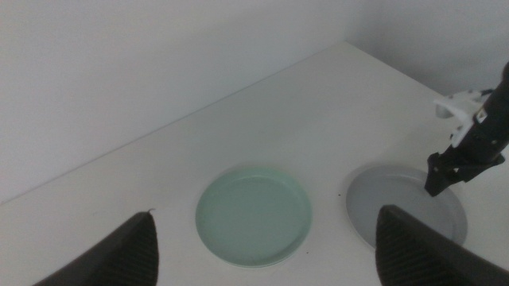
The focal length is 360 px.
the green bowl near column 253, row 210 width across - 18.5 cm.
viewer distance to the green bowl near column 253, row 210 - 59.3 cm.
